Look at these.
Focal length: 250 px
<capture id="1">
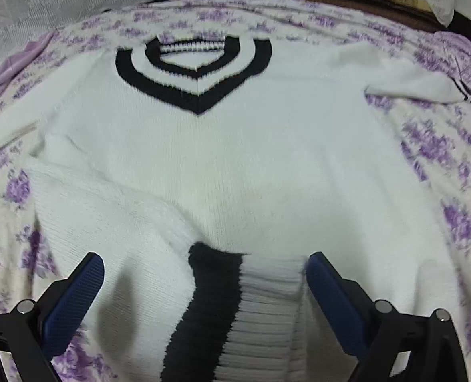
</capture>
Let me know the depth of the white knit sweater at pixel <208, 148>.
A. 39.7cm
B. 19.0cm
B
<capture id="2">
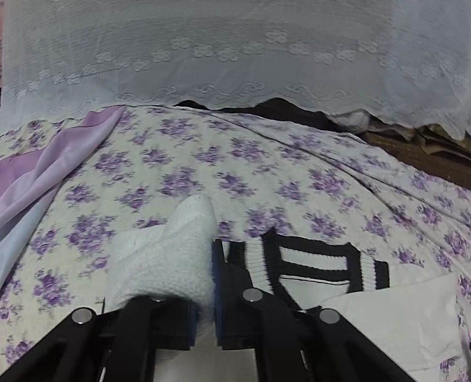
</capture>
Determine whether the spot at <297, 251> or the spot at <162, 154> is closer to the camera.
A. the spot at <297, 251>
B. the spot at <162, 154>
A
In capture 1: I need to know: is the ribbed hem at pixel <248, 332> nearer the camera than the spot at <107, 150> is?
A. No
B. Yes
B
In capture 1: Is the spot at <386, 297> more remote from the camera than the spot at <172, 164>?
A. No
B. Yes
A
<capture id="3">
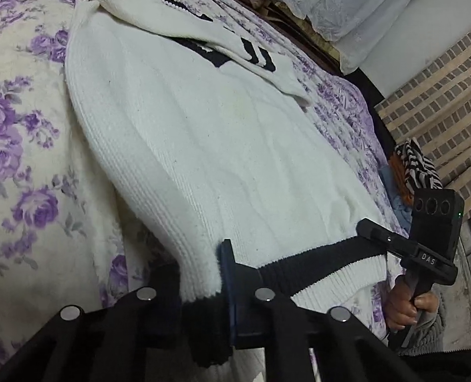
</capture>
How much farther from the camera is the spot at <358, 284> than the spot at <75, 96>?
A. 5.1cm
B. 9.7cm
B
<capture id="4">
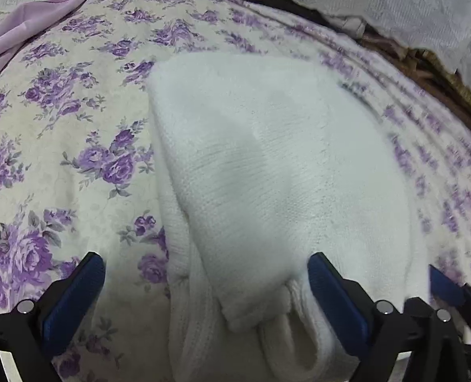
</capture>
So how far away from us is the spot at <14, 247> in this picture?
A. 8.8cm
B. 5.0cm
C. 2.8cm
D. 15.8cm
A
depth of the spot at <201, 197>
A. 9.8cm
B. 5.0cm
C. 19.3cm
A
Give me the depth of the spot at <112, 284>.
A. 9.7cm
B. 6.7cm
A
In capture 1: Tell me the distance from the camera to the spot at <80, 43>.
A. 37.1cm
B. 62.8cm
A
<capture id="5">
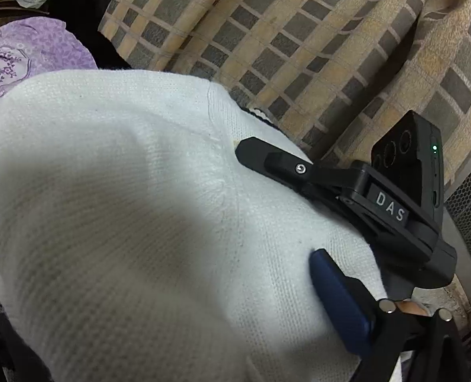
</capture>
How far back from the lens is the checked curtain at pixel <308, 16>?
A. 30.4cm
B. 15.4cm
A
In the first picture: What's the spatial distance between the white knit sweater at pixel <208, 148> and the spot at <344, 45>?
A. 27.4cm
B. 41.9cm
A
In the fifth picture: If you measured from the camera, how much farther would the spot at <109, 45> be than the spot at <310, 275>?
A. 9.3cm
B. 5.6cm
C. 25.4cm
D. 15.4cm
C
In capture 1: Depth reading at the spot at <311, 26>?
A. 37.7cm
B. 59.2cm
A
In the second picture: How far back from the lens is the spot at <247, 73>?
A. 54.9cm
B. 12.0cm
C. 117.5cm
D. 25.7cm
A
